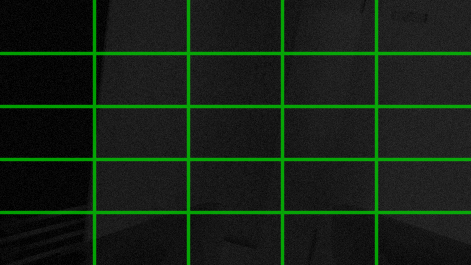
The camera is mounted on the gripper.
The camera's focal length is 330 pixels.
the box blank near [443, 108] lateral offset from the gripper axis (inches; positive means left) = -3.5
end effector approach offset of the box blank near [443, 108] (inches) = 3.5
